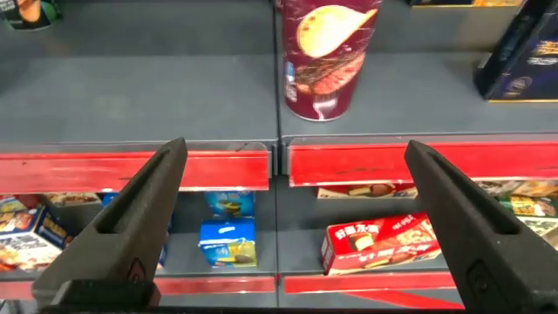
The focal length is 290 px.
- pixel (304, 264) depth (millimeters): 553
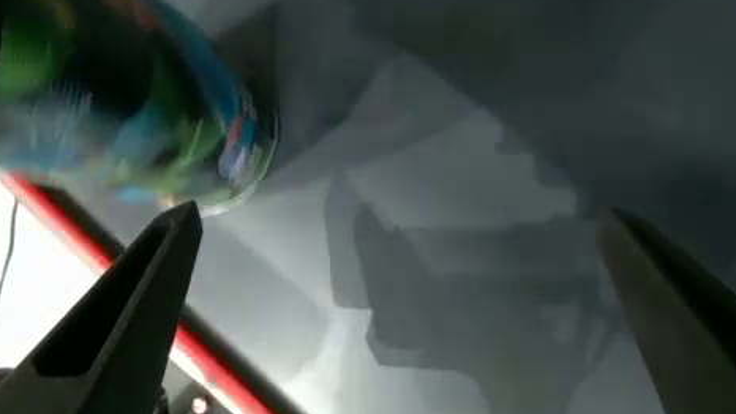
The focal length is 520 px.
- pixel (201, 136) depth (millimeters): 165
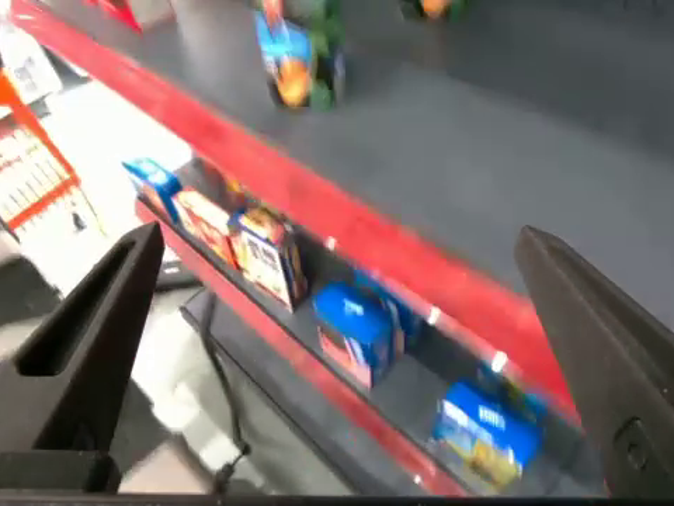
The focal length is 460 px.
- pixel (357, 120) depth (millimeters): 340
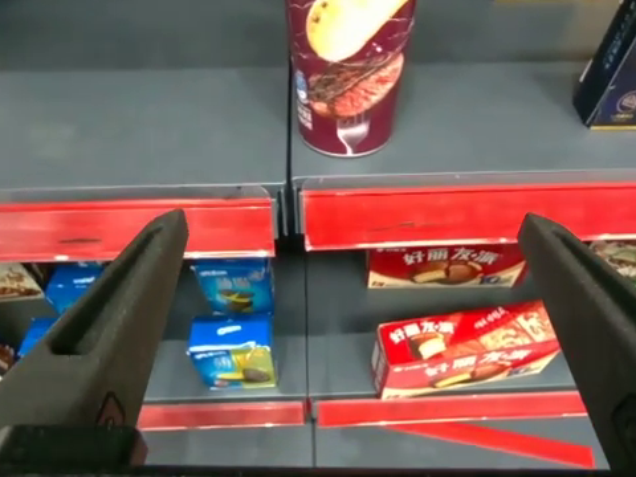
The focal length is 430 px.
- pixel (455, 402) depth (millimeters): 557
